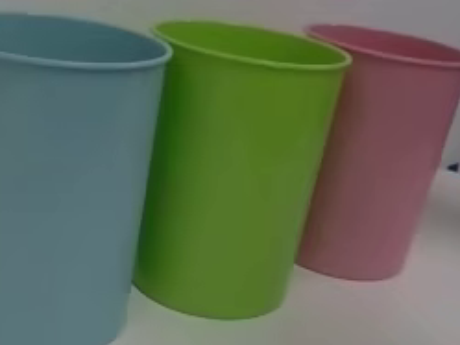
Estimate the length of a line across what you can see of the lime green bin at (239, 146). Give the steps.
Real span ≈ 25.9 cm
Opposite edges: (227, 316), (253, 28)
Apparent span = √((253 − 227)² + (316 − 28)²) = 289 px
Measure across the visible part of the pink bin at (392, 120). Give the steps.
Real span ≈ 25.3 cm
Opposite edges: (351, 277), (390, 33)
Apparent span = √((390 − 351)² + (277 − 33)²) = 247 px
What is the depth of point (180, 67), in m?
0.520
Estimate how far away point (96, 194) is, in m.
0.467
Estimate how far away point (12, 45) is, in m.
0.555
